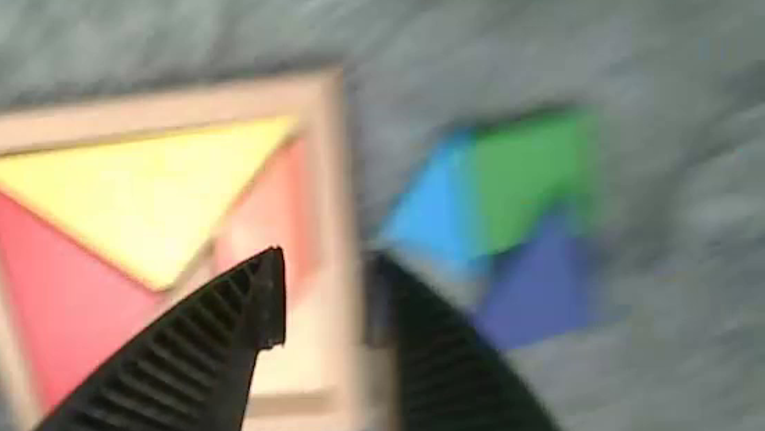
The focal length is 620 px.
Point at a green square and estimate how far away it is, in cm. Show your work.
Location: (532, 163)
Edge pixels: (478, 189), (590, 172)
Size in the image = √((590 - 478)² + (189 - 172)²) = 113 px
Physical size ≈ 3.2 cm
Depth = focal length · physical size / size in the image = 620 · 3.2 / 113 = 17.6 cm
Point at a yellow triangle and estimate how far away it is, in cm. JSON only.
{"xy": [143, 202], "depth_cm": 18.3}
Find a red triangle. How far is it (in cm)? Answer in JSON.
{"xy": [75, 309], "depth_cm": 19.8}
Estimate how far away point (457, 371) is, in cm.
9.5
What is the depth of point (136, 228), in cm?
18.6
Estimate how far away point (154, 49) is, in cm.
17.1
